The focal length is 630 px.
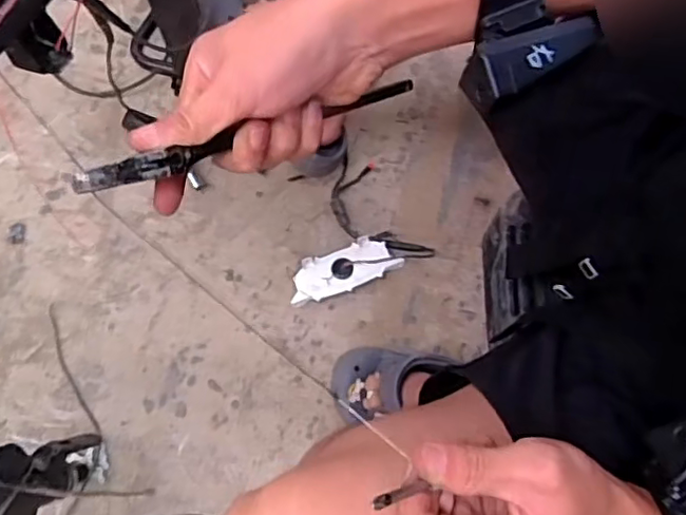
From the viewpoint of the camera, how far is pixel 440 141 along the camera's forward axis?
0.887 m

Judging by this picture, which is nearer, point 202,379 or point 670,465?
point 670,465

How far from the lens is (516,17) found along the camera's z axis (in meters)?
0.323

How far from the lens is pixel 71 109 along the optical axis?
89.4cm

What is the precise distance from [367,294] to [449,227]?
5.67 inches

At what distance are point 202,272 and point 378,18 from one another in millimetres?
586

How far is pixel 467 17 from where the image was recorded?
32.6 cm

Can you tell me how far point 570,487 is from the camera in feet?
0.919

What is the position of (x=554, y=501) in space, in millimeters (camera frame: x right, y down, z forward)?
(92, 107, 276)

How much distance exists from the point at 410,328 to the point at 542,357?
37.3 cm

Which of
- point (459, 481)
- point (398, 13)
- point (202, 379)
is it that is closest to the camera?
point (459, 481)

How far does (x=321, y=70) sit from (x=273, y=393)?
56.6cm

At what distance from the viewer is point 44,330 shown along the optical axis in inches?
32.63

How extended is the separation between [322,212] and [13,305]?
1.403 ft

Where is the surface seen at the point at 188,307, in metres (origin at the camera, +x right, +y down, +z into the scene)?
(-0.204, 0.066, 0.834)

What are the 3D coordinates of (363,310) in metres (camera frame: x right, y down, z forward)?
(0.027, 0.070, 0.827)

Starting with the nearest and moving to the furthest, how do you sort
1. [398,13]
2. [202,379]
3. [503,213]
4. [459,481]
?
[459,481]
[398,13]
[503,213]
[202,379]

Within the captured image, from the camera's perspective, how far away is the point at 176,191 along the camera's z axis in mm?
333

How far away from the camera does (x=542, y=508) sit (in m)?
0.276

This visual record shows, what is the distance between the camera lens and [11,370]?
82.1 centimetres

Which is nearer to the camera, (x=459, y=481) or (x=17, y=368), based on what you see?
(x=459, y=481)

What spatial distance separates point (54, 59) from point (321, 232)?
51.1 centimetres

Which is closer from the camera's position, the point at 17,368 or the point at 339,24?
the point at 339,24
